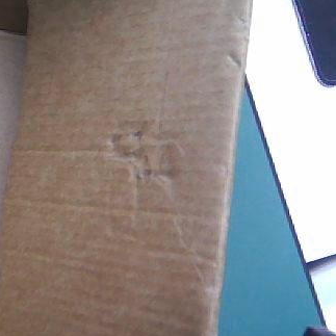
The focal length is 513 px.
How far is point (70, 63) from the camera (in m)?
0.216
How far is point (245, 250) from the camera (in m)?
0.263
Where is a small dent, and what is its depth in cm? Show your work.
Location: (144, 155)
Edges: (132, 166), (164, 136)
Size in the image = √((164 - 132)² + (166 - 136)²) = 44 px
Real size ≈ 1.6 cm
Distance = focal length × real size / size in the image = 513 × 1.6 / 44 = 18.7 cm
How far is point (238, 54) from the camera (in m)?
0.173
